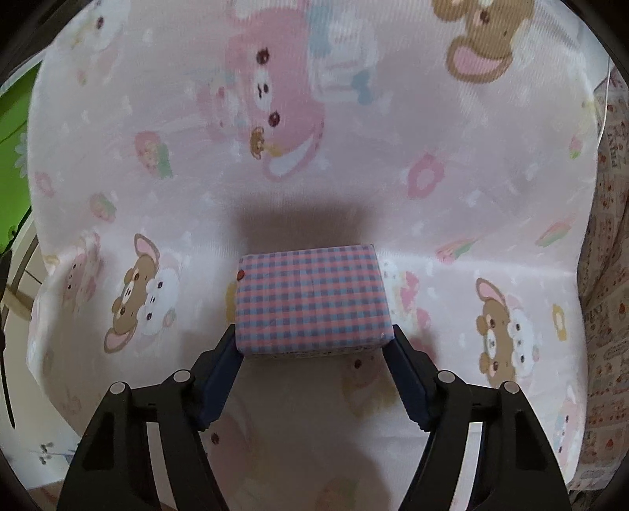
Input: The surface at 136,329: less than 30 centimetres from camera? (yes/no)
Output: yes
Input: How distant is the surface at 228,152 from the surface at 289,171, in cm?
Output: They're about 3.3 centimetres apart.
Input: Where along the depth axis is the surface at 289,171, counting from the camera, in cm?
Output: About 11.4 centimetres.
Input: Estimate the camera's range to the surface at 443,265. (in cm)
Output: Around 15.3 centimetres.
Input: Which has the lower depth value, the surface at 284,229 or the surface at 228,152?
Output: The closer one is the surface at 228,152.
